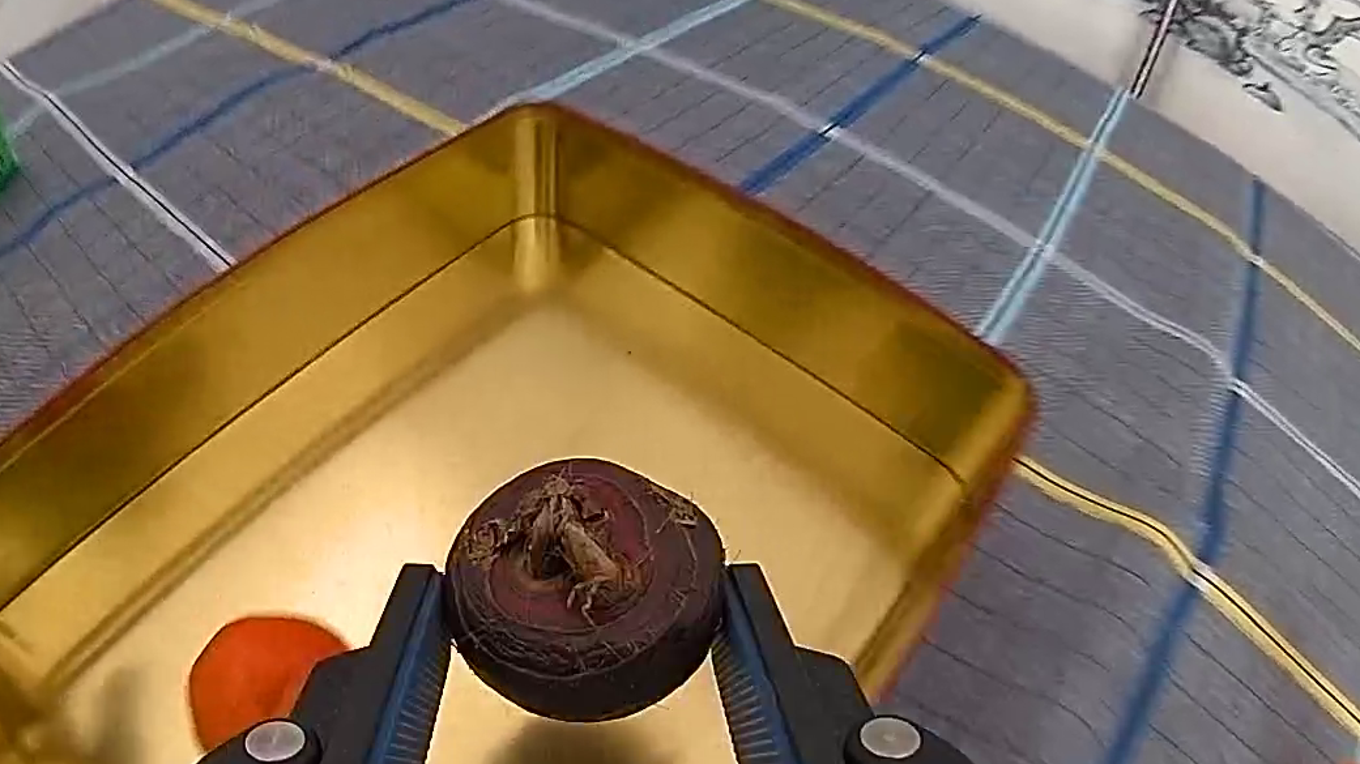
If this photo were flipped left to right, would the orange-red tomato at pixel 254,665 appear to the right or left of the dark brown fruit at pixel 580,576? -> Right
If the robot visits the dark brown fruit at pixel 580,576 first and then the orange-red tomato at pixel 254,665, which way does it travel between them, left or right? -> Left
